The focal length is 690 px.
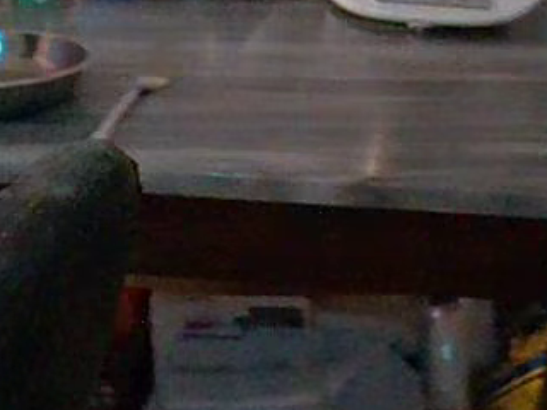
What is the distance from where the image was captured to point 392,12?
71.4 centimetres

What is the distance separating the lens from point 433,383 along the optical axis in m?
0.93

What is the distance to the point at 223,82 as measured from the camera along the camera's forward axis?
0.54 metres

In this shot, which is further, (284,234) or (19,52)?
(19,52)

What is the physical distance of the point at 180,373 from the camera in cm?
92.3

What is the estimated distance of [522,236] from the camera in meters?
0.39

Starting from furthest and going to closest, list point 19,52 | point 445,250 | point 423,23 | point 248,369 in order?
point 248,369 > point 423,23 > point 19,52 > point 445,250

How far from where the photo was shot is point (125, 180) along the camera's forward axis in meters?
0.09

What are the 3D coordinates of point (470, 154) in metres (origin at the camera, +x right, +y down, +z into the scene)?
(0.124, -0.032, 0.429)

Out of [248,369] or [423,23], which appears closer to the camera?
[423,23]

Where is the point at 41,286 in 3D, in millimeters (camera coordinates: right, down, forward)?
(-23, 8, 70)

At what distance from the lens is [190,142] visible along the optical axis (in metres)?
0.43

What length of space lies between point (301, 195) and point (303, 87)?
0.17 meters

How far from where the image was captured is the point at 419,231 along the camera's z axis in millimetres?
397

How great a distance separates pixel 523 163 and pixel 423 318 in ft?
2.07

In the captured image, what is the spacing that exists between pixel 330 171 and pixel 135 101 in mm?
170

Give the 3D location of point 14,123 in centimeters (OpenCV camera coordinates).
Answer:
(-16.6, -5.3, 44.4)

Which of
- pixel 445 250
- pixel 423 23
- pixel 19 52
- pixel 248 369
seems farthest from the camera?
pixel 248 369

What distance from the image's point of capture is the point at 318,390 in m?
0.90

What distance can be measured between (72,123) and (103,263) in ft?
1.27

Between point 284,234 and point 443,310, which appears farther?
point 443,310

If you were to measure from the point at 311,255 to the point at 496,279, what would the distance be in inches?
4.39
